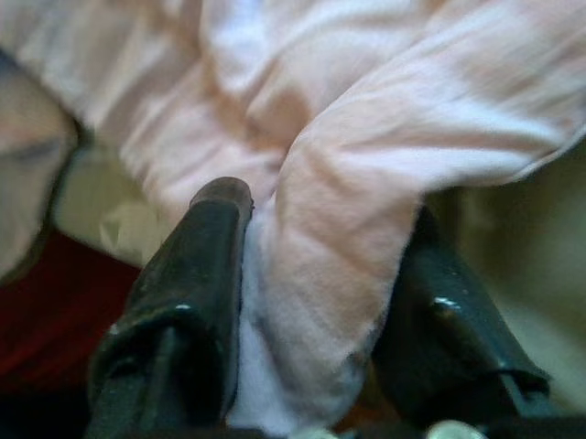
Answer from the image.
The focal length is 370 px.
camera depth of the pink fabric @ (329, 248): 0.06 meters
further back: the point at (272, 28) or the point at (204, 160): the point at (204, 160)
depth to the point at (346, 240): 0.06 meters
